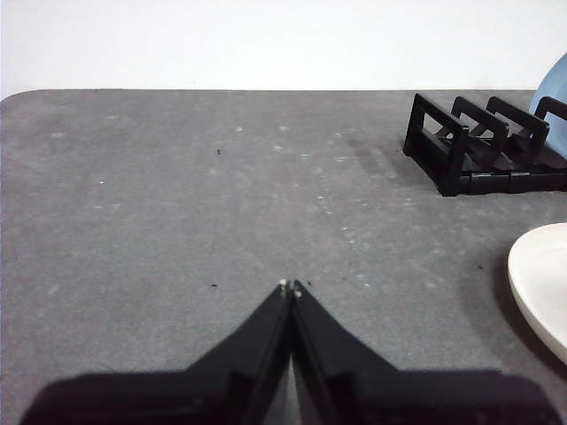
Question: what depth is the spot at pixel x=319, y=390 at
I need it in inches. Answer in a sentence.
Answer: Looking through the camera, the spot at pixel x=319, y=390 is about 3.1 in away.

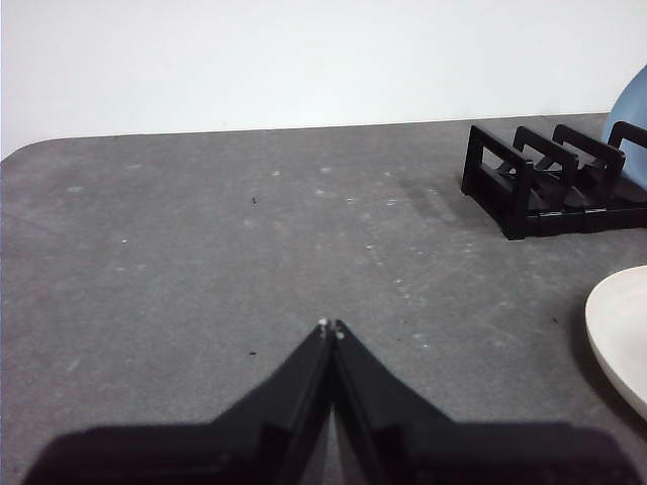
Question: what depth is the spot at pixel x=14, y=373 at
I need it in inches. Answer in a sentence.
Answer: Looking through the camera, the spot at pixel x=14, y=373 is about 11.5 in away.

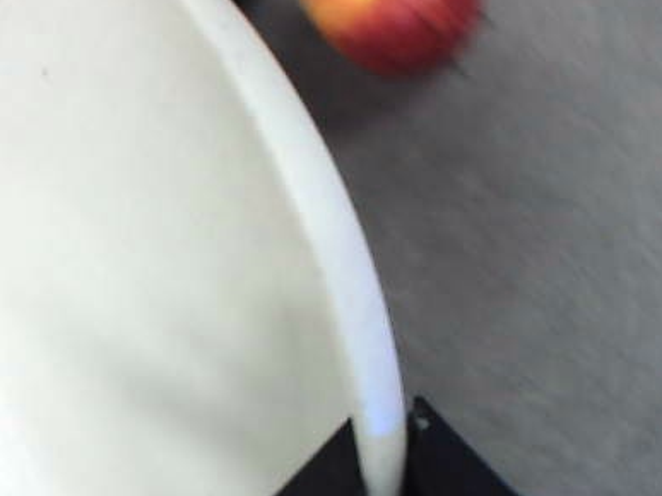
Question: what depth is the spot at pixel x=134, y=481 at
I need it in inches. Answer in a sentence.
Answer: Looking through the camera, the spot at pixel x=134, y=481 is about 7.8 in away.

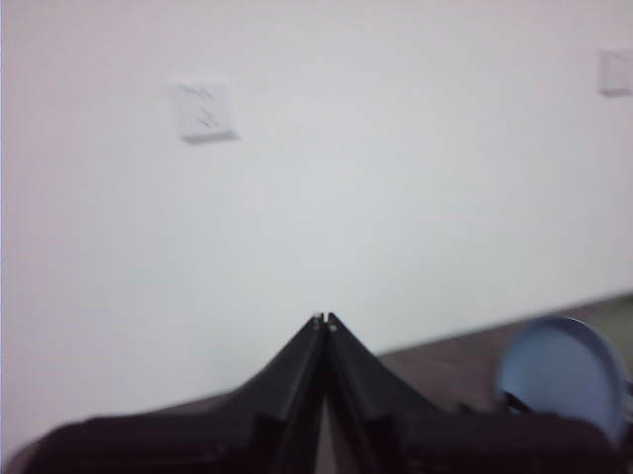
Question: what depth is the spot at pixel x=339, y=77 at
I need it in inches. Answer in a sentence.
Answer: Looking through the camera, the spot at pixel x=339, y=77 is about 30.7 in away.

